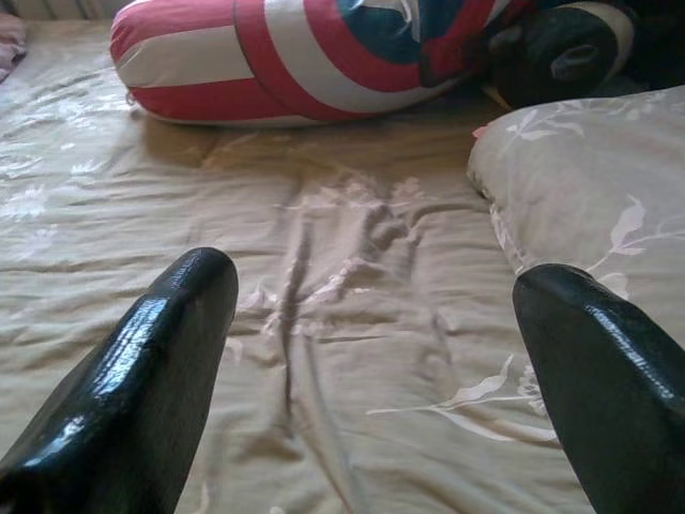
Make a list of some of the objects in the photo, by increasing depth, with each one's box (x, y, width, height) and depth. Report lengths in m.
beige floral pillow: [469, 87, 216, 258], 0.411 m
black stuffed toy: [488, 1, 190, 107], 0.575 m

